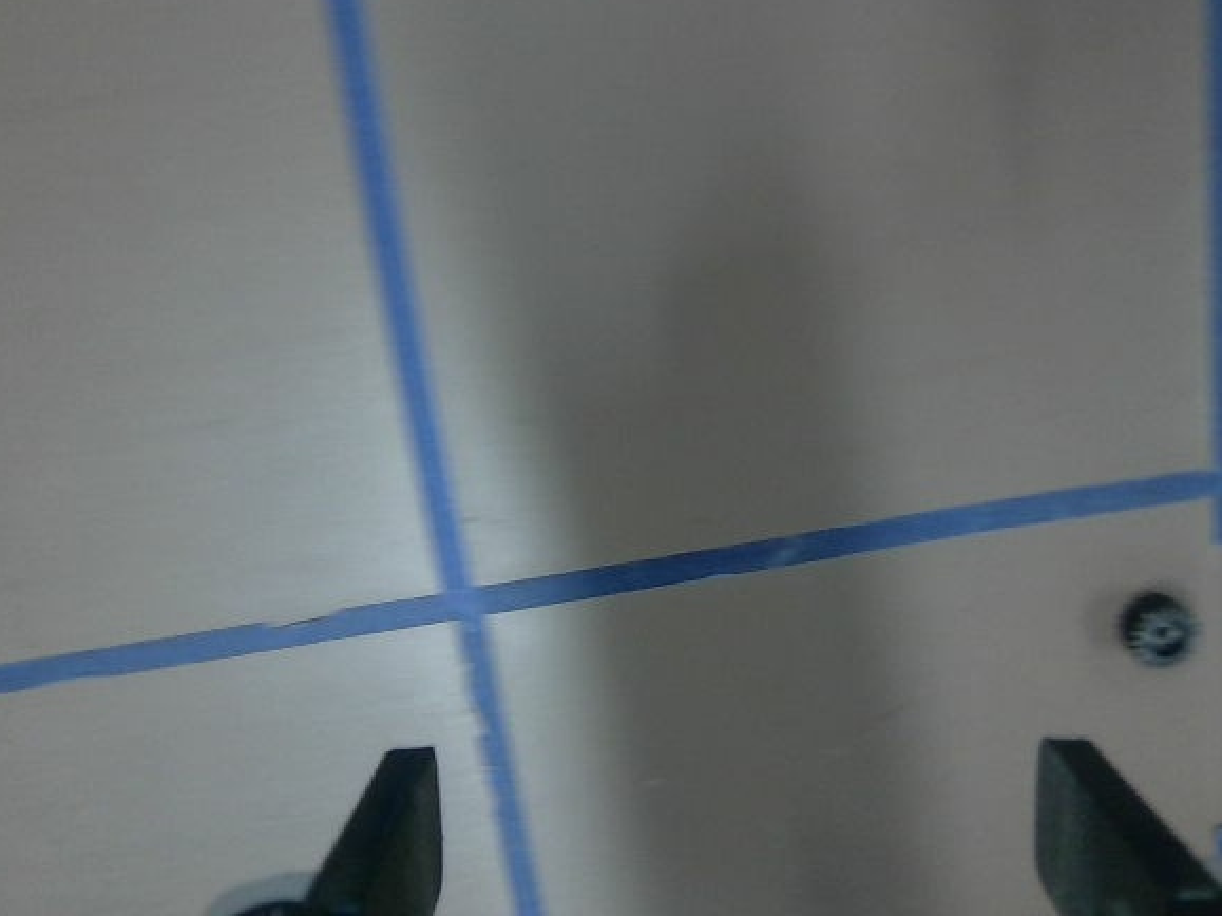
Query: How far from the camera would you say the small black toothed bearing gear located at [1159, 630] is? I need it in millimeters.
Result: 314 mm or so.
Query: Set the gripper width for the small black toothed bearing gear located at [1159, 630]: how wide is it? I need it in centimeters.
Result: Maybe 2.5 cm.
